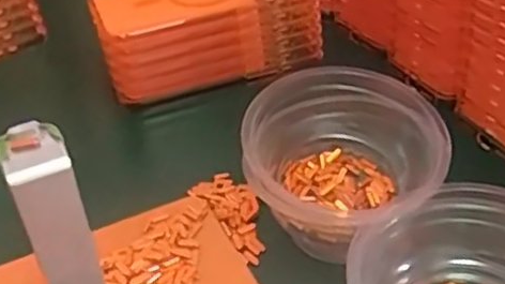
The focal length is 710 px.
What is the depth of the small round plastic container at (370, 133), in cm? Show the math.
Edges: (272, 214), (420, 93)
True size ~ 10.7 cm
Size in pixels = sqrt((420 - 272)**2 + (214 - 93)**2) = 191 px
Depth = focal length * true size / size in pixels = 710 * 10.7 / 191 = 39.8 cm
